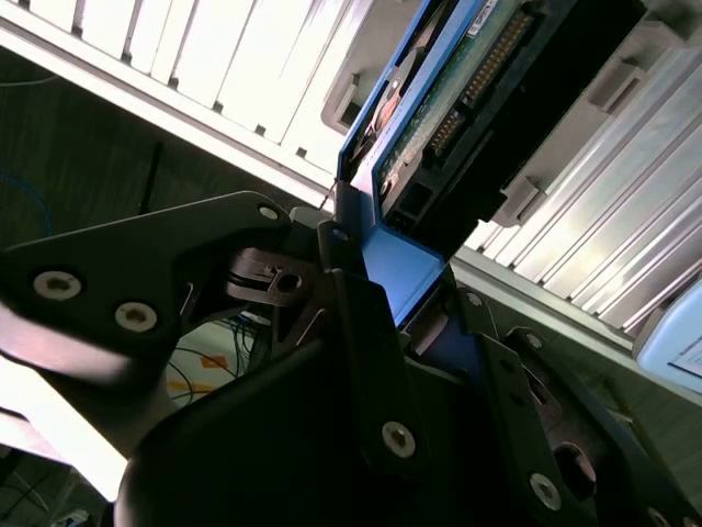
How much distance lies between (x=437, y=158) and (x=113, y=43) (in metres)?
0.346

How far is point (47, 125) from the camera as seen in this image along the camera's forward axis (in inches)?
47.65

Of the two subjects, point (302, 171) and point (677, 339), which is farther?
point (677, 339)

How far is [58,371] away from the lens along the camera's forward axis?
0.212 ft

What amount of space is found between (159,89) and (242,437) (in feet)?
1.229

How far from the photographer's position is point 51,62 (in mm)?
350

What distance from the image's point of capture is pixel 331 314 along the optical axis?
88mm

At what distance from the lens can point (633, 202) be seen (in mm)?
398

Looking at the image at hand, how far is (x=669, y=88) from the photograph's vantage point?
13.63 inches

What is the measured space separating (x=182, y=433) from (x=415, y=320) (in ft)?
0.297

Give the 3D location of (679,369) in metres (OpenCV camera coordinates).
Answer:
(0.350, 0.115, 0.455)

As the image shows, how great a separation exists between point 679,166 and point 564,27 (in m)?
0.377

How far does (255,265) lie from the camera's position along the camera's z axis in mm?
106

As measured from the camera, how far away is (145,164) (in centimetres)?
125.5

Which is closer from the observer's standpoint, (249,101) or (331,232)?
(331,232)

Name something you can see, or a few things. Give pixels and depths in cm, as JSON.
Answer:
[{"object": "disk", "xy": [473, 100], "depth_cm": 10.6}]

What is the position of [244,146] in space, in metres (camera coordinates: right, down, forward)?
(-0.095, -0.103, 0.389)

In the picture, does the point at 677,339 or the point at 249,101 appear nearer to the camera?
the point at 249,101
